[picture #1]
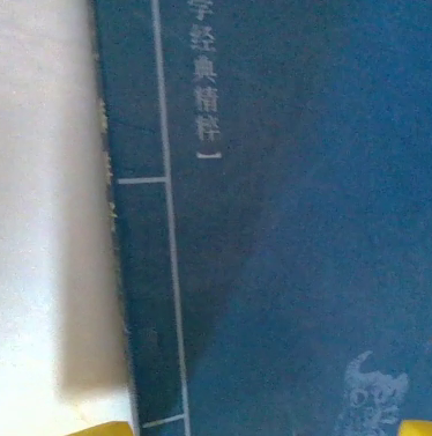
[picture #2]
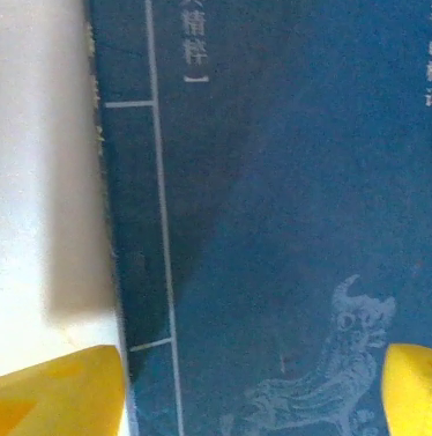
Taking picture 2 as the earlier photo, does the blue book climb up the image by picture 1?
No
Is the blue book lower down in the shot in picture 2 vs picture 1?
No
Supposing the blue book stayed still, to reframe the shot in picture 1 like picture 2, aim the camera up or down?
Down
